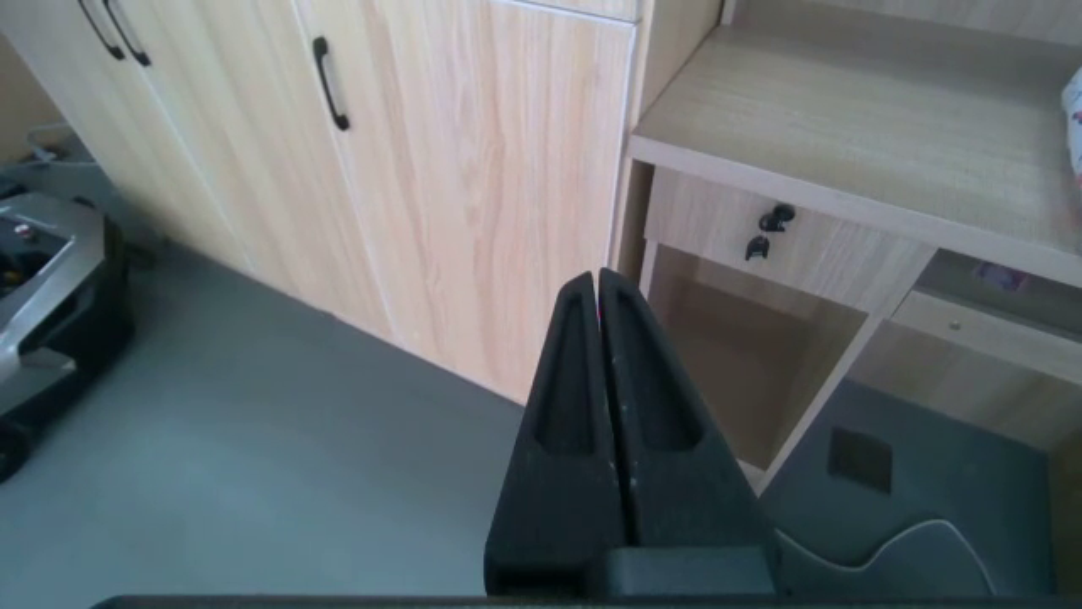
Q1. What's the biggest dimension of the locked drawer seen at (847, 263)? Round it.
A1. 25 centimetres

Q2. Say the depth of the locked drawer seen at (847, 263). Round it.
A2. 54 centimetres

